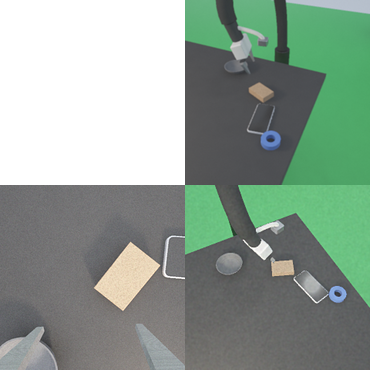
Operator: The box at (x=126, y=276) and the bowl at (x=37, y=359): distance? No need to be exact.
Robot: 227 mm
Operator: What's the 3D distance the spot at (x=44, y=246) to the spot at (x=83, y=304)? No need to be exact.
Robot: 128 mm
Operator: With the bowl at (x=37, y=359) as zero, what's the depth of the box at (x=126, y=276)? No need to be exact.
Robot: -45 mm
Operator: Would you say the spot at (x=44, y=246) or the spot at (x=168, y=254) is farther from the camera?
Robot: The spot at (x=44, y=246)
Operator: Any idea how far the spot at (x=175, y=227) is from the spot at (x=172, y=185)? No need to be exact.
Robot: 71 mm
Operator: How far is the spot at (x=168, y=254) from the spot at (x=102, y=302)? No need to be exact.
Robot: 142 mm
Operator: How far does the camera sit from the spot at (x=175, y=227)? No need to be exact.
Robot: 200 mm
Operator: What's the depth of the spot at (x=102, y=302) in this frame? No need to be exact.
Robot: 219 mm
